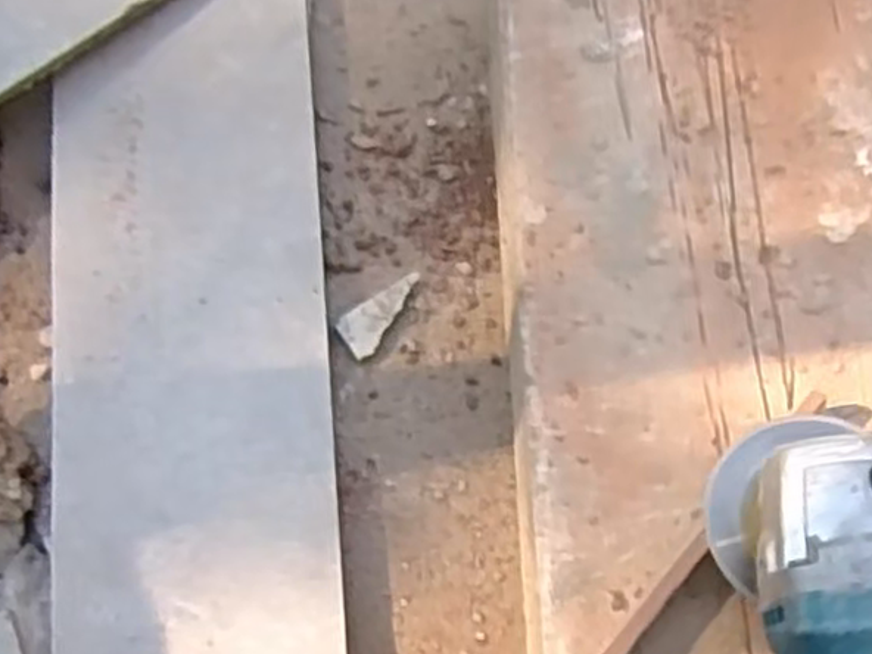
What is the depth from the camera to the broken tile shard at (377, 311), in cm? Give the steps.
Edges: (336, 333), (420, 278)
Real size across the line of sight ≈ 6.0 cm
Size in the image = sqrt((420 - 336)^2 + (333 - 278)^2) = 100 px
Focal length ≈ 1010 px
Distance = focal length * real size / size in the image = 1010 * 6.0 / 100 = 60.6 cm
